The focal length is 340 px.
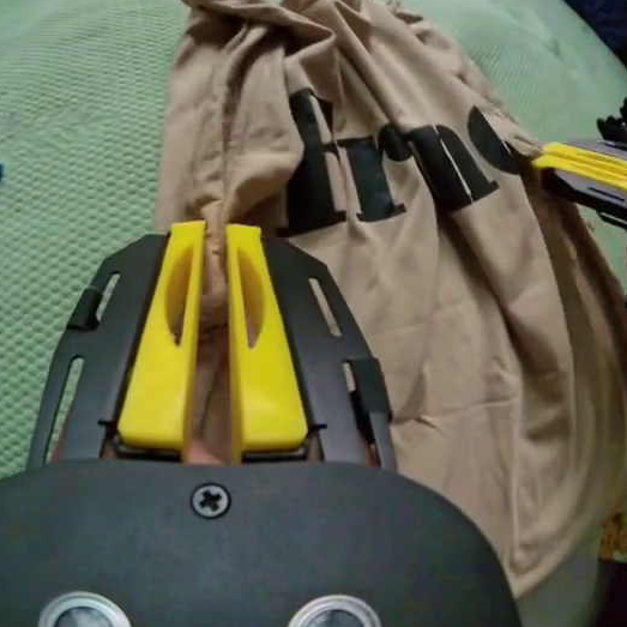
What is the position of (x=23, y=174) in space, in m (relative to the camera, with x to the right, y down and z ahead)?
(-0.241, -0.111, 0.192)

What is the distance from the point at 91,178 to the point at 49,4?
0.35 meters

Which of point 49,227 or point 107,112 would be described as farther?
point 107,112

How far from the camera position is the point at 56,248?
0.645 feet

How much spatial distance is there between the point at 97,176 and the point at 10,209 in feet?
0.27

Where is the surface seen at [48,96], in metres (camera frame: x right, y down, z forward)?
(-0.248, -0.205, 0.206)

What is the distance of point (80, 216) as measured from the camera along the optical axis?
20.6cm

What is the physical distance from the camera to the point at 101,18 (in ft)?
0.77

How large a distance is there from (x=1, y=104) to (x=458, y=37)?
2.036ft

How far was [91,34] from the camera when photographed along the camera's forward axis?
0.23m

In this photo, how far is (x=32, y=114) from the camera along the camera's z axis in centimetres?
19.9

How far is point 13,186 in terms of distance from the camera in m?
0.19

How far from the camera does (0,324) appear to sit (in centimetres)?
17.6

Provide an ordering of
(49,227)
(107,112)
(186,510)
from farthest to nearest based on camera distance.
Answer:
(107,112) > (49,227) > (186,510)

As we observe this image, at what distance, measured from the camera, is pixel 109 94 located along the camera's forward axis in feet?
0.74

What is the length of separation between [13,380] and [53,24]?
1.381 ft

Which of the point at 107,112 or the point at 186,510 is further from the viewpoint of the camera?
the point at 107,112

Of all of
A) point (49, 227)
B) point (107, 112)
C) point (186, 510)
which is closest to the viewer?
point (186, 510)

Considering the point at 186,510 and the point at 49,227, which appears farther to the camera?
the point at 49,227

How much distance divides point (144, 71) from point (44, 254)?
208 mm

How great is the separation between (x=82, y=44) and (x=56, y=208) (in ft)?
0.71

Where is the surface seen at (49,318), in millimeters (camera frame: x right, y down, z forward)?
(-184, 12, 190)

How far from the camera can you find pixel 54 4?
221 mm
